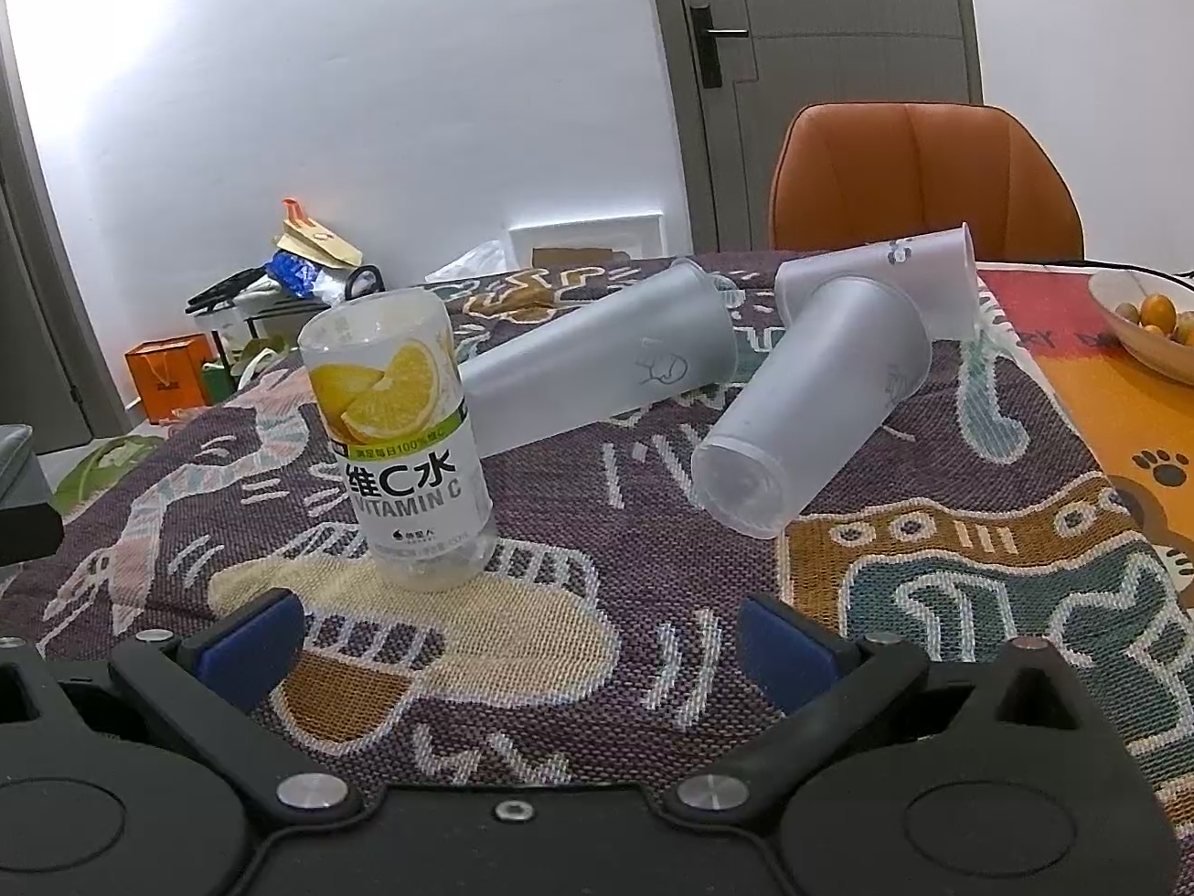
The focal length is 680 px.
If this photo were cut into a left photo and a right photo, which one, left or right, would the lemon bottle located at [380, 354] mostly be missing from?
(A) right
(B) left
Answer: (A) right
Turned upside down by a half turn, would the image show the lemon bottle located at [380, 354] in its left half?
(A) no
(B) yes
Answer: (A) no
